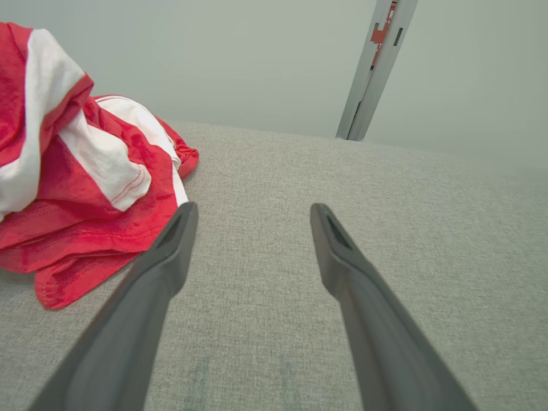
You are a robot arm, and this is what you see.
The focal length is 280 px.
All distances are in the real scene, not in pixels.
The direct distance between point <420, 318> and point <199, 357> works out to 0.16m.
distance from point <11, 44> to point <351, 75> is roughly 0.63m
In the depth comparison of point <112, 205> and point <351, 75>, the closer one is point <112, 205>.
